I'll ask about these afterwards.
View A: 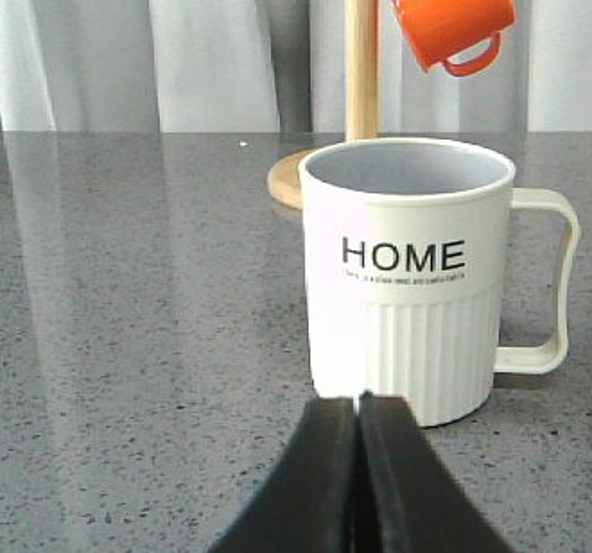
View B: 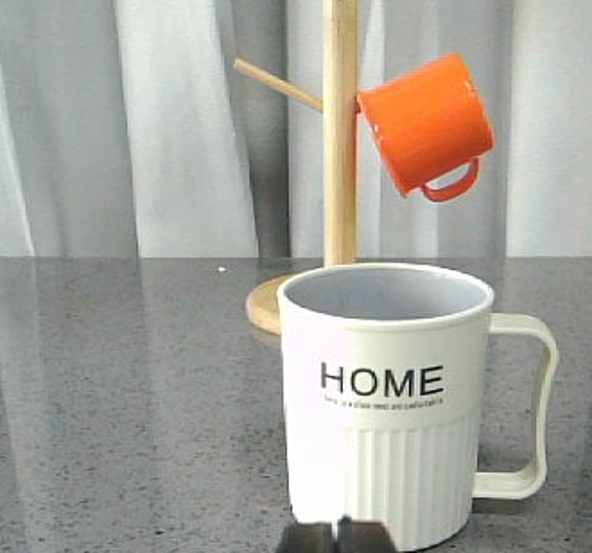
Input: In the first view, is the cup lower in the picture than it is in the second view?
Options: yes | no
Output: no
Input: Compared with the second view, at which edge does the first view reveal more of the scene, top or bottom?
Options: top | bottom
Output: bottom
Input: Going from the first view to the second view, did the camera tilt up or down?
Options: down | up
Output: up
